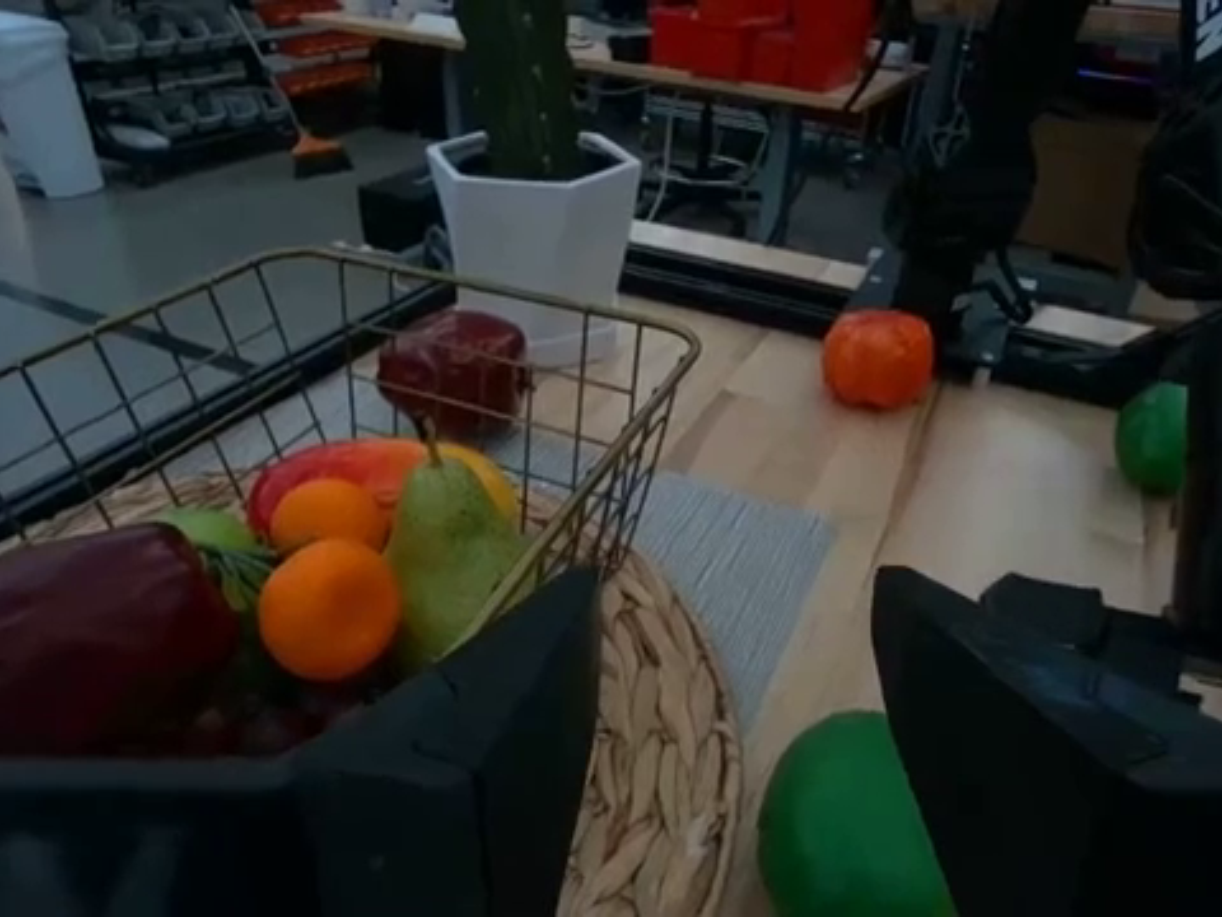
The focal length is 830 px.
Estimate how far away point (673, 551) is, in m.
0.443
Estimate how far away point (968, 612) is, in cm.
9.0
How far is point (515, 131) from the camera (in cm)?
53.4
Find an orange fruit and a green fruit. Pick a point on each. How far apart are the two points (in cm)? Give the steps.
Orange fruit: at (329, 597), depth ≈ 25.8 cm
Green fruit: at (1151, 431), depth ≈ 49.9 cm
Offset across the image ≈ 40.5 cm
Depth offset = 49.9 - 25.8 = 24.1 cm
Distance = √(offset across the image² + depth offset²) = √(40.5² + 24.1²) = 47.1 cm
